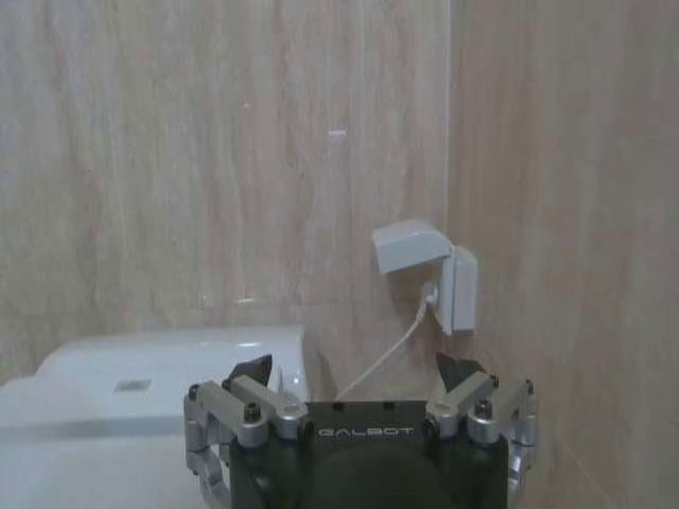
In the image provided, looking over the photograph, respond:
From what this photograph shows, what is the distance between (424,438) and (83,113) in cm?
75.0

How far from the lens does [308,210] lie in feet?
2.155

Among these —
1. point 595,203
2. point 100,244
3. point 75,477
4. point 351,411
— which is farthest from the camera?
point 100,244

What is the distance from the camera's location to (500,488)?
127 millimetres

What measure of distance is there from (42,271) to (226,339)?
421mm

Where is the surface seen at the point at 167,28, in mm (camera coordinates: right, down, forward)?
(-312, -309, 607)

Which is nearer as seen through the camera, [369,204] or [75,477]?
[75,477]

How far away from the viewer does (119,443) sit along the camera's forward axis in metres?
0.372

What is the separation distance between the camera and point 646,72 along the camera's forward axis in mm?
243

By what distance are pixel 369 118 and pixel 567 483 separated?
0.503m

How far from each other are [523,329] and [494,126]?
209 mm

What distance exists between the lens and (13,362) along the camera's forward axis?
684 mm

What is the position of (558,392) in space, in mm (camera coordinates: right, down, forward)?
(217, 100, 340)

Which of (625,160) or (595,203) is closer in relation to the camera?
(625,160)

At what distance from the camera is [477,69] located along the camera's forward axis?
0.519m

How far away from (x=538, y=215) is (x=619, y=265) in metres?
0.112

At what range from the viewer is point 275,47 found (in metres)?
0.616

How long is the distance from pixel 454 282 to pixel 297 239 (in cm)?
29.8

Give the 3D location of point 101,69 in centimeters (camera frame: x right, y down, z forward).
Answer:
(-43.5, -25.8, 61.5)

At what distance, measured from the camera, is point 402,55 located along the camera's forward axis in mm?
629

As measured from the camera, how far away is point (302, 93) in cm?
62.8

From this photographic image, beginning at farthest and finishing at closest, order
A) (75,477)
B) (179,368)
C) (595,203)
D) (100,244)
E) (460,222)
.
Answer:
1. (100,244)
2. (460,222)
3. (179,368)
4. (75,477)
5. (595,203)

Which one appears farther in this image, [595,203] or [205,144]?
[205,144]
